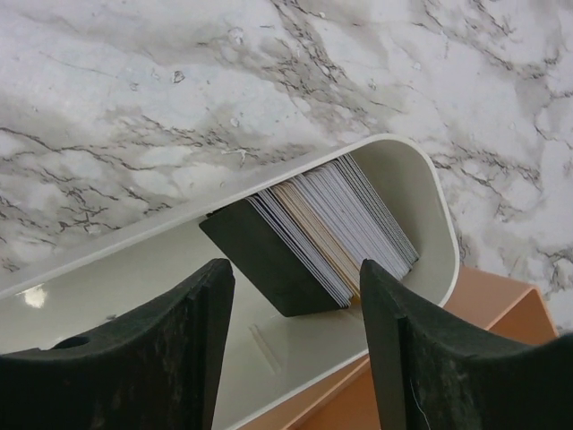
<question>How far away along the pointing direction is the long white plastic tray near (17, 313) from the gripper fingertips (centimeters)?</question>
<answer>1.3 centimeters</answer>
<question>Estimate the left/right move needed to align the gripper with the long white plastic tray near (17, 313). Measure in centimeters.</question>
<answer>left by 15.4 centimeters</answer>
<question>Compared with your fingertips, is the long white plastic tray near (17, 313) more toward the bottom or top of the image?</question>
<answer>bottom</answer>
